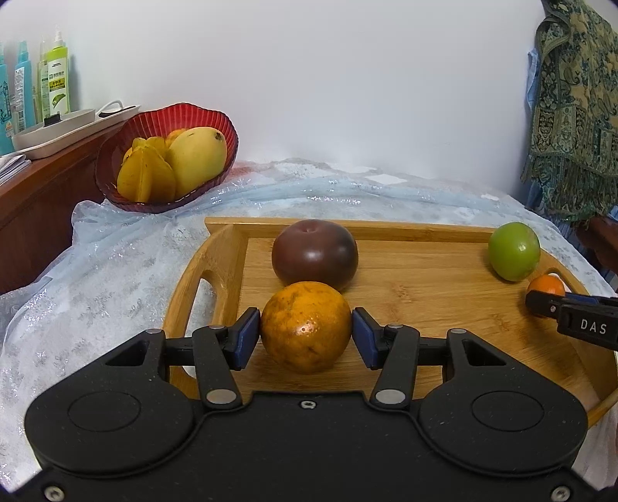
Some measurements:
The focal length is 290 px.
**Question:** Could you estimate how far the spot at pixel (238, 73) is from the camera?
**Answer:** 49.4 cm

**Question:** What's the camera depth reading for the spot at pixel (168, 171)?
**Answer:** 30.4 cm

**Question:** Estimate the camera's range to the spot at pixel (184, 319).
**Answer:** 15.5 cm

